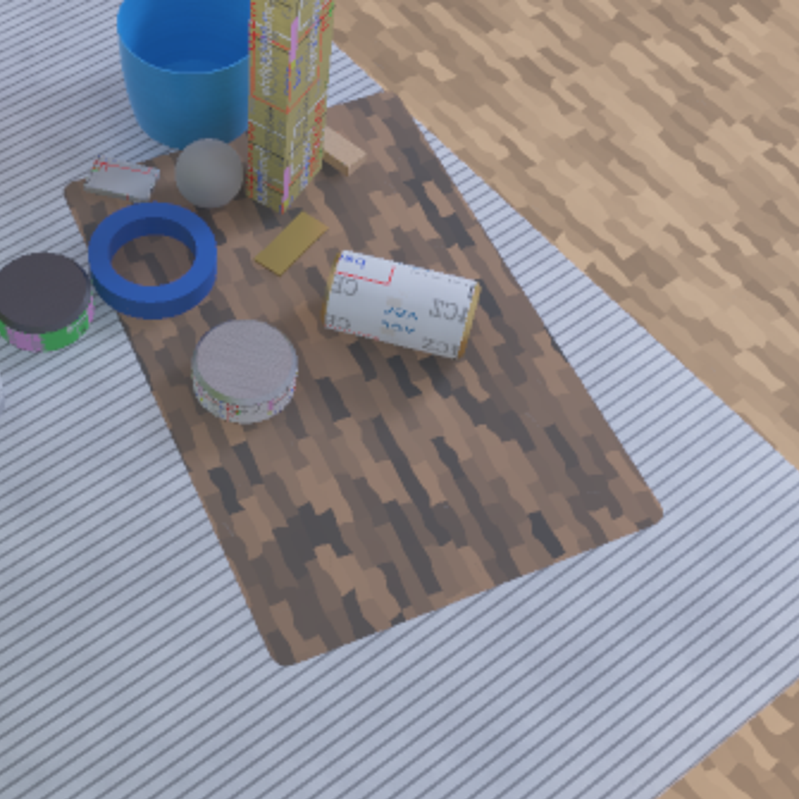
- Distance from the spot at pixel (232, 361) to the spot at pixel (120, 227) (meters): 0.177
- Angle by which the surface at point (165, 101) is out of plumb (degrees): 3
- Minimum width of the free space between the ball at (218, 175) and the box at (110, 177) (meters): 0.025
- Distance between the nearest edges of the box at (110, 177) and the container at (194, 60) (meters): 0.032
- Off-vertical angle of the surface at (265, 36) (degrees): 0
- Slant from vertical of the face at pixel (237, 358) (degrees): 90
